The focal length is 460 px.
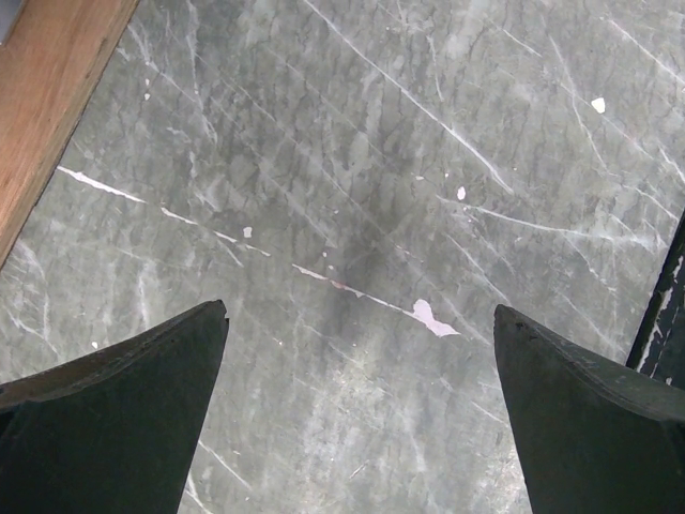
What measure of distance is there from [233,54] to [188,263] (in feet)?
0.49

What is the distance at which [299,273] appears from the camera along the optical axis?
0.31 meters

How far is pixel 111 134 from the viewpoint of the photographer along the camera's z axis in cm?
33.4

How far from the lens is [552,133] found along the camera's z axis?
290 millimetres

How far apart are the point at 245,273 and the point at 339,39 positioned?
0.17 metres

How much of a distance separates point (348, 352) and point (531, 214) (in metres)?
0.15

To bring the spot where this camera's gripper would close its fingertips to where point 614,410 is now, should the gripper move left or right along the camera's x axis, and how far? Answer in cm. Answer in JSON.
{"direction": "right", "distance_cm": 3.8}

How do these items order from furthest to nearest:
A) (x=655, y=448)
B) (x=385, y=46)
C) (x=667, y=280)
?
(x=385, y=46) → (x=667, y=280) → (x=655, y=448)

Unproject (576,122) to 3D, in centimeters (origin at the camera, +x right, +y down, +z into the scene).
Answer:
(15.2, -8.7, 28.8)

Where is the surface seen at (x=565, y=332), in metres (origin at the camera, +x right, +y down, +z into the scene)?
(0.140, 0.047, 0.278)

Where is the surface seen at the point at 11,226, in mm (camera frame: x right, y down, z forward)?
(-224, -21, 328)

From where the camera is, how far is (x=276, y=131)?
31.6cm

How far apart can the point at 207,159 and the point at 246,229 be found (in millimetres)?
57

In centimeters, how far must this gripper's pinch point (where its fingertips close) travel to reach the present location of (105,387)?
7.9

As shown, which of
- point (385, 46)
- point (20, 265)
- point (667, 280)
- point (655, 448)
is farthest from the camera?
point (20, 265)

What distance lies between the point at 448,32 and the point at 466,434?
0.861 feet

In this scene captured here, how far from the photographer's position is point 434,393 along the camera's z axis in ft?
0.94

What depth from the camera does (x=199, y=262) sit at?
0.32 m

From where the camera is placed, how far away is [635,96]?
0.28 metres

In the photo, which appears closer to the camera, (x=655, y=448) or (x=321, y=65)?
(x=655, y=448)

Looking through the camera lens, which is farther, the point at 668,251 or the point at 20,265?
the point at 20,265

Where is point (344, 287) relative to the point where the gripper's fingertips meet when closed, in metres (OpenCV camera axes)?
(-0.004, 0.001, 0.151)

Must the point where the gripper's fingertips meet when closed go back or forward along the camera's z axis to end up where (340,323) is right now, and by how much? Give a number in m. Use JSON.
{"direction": "forward", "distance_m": 0.150}

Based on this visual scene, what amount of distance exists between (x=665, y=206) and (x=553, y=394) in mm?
248

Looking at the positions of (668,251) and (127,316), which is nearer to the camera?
(668,251)

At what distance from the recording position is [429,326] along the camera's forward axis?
0.953ft

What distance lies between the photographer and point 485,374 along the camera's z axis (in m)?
0.28
